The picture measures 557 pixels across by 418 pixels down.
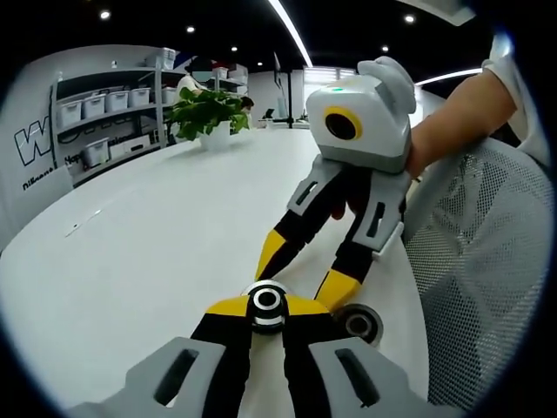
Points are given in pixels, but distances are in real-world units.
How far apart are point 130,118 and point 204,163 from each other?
249.9 cm

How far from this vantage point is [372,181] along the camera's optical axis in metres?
0.12

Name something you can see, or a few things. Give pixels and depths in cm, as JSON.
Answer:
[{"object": "metal wheel", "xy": [267, 299], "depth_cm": 12.7}]

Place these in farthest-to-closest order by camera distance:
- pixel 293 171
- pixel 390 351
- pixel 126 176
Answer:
1. pixel 126 176
2. pixel 293 171
3. pixel 390 351

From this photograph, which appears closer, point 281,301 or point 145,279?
point 281,301

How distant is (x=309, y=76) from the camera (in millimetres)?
4356

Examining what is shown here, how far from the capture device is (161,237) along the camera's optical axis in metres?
0.22

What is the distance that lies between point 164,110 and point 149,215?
267.6 centimetres

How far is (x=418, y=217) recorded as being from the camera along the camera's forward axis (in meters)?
0.21

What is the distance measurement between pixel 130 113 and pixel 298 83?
4.77 m

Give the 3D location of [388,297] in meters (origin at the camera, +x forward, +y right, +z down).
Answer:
(0.136, 0.107, 0.079)

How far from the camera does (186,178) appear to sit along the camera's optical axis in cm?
42.4

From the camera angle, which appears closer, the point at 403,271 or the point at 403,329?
the point at 403,329

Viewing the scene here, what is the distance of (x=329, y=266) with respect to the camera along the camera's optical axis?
179mm

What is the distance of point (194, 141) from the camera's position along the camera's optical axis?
1.16 metres

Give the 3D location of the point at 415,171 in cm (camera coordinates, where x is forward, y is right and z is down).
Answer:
(14.3, 14.3, -4.2)

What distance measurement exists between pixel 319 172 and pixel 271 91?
5.71 meters

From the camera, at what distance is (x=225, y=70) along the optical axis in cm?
279.8
